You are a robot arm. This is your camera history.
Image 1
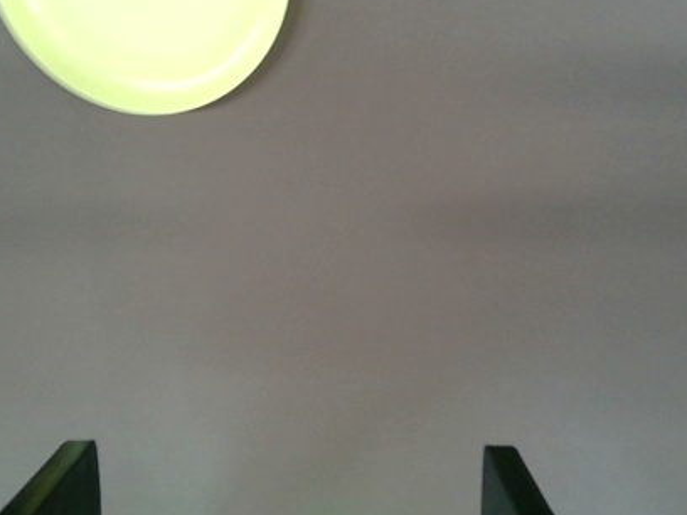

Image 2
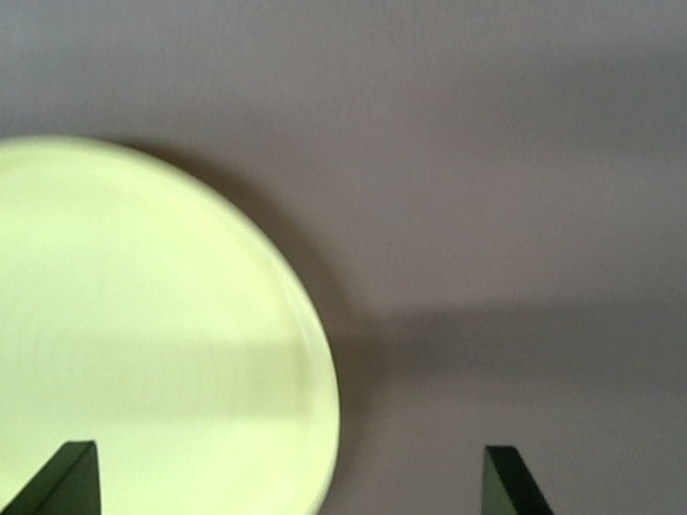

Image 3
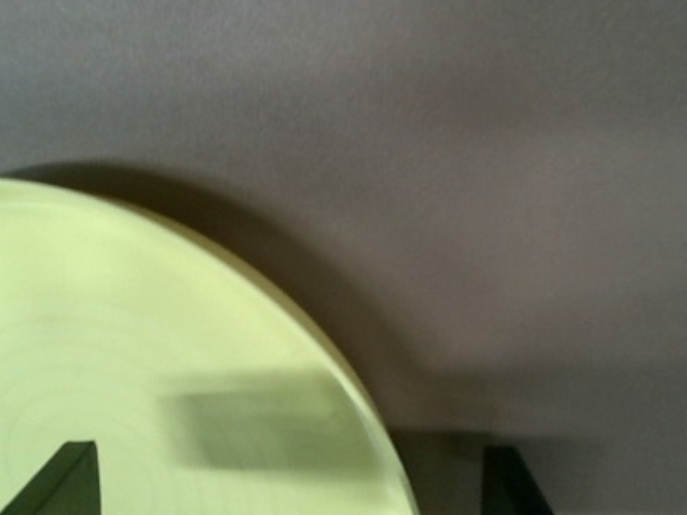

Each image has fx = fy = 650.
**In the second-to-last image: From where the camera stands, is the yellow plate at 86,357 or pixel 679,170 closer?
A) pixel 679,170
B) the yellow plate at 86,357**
A

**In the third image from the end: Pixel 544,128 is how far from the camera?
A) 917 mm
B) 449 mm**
B

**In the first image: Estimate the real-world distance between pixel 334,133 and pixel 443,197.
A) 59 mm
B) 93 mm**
B

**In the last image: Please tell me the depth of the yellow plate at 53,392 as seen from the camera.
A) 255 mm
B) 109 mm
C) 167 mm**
C

